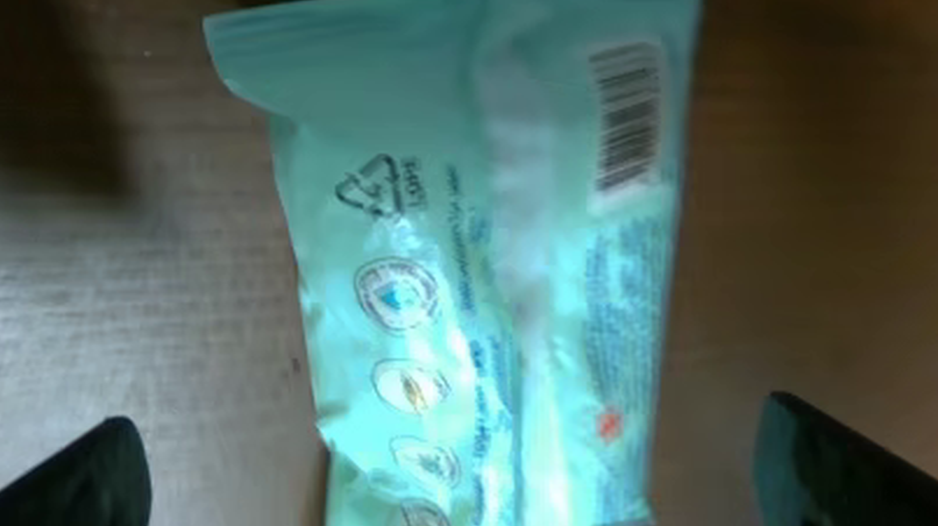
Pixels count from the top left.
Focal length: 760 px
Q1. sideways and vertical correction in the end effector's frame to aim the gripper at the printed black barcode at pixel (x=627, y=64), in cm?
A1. right by 3.2 and up by 3.9

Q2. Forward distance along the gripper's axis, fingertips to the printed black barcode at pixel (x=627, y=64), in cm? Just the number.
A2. 5.1

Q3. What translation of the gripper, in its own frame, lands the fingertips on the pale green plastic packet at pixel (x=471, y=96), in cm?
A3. right by 0.6, up by 3.9 and forward by 3.5

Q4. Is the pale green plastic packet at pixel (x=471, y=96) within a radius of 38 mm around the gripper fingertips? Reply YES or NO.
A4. NO.

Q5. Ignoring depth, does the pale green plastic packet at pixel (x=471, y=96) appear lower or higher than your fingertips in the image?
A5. Higher.

